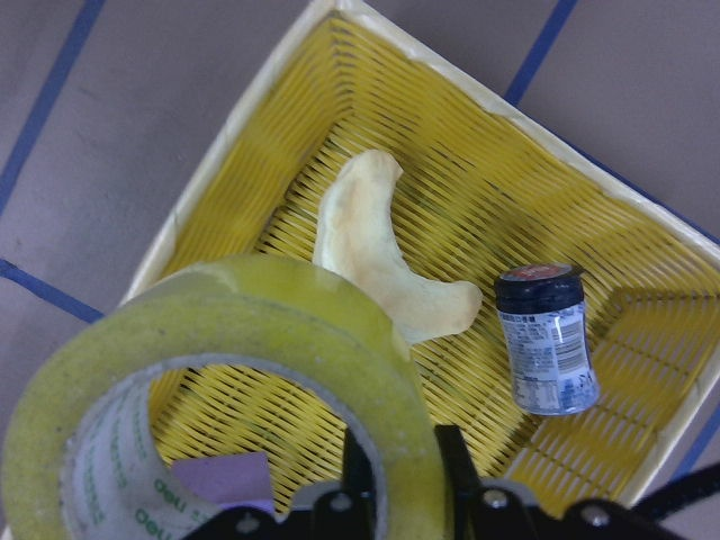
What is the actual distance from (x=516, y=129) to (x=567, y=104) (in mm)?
79

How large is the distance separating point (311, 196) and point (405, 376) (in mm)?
204

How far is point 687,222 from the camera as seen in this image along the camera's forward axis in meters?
0.330

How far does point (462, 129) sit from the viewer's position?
0.280 metres

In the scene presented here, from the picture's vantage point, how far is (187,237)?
0.851 ft

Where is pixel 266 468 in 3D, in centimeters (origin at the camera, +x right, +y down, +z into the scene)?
(-5.7, 11.7, 31.0)

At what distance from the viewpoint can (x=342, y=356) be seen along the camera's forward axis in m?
0.114

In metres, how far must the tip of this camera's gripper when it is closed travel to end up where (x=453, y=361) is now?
0.179

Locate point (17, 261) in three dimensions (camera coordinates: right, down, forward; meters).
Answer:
(-0.209, -0.006, 0.316)

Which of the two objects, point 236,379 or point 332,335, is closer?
point 332,335

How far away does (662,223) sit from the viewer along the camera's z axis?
10.53 inches

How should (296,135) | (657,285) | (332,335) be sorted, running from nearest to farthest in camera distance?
(332,335) < (296,135) < (657,285)

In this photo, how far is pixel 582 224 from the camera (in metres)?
0.301

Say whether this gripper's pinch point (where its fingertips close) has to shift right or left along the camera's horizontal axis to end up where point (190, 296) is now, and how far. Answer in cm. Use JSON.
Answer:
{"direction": "left", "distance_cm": 4.9}

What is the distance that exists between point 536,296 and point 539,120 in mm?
112

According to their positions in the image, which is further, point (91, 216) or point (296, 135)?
point (91, 216)

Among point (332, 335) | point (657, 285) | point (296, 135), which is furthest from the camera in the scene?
point (657, 285)

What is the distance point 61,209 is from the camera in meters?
0.313

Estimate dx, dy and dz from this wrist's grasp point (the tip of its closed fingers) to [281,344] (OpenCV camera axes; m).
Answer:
(-0.029, -0.042, -0.048)

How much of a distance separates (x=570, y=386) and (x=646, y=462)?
6.1 cm

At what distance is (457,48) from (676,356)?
0.715 feet

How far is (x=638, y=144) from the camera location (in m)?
0.321

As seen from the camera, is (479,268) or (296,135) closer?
(296,135)

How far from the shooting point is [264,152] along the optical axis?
0.273 metres

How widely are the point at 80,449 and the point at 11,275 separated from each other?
0.809 ft

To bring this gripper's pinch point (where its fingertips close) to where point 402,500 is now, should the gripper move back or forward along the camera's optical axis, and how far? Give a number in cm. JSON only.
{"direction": "back", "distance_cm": 3.8}

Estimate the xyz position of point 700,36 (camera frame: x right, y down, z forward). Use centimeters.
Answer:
(20.5, -14.2, 31.3)
